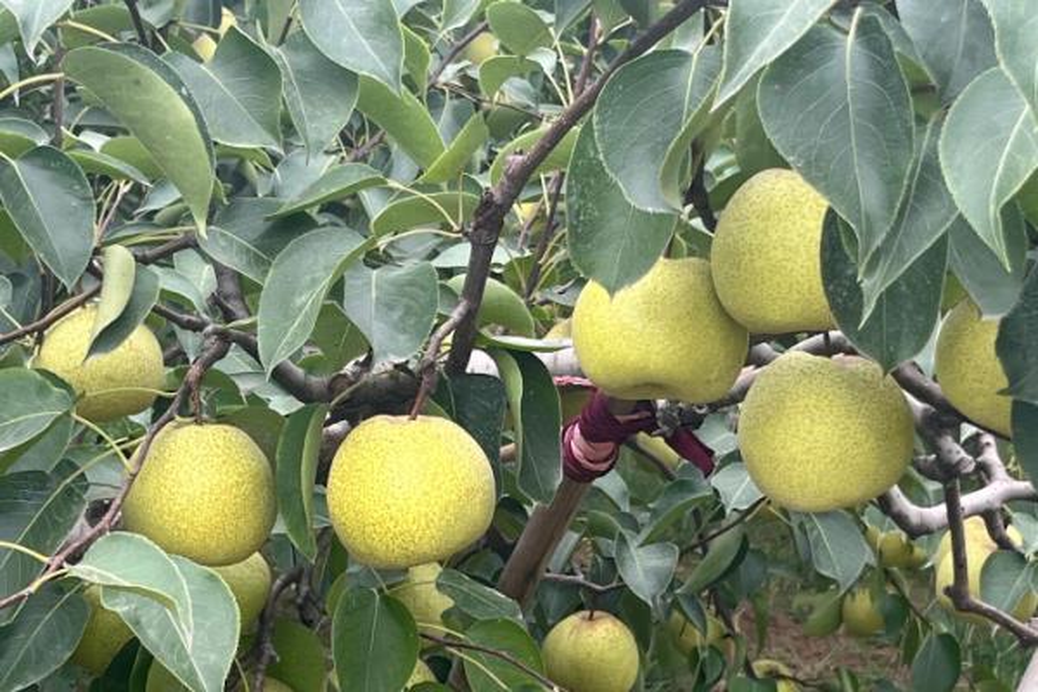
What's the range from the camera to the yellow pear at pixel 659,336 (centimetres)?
101.0
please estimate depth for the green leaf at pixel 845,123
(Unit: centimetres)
82.9
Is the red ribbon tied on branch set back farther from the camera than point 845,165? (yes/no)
Yes.
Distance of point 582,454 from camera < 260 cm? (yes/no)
Yes.
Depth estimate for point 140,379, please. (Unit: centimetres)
117.8
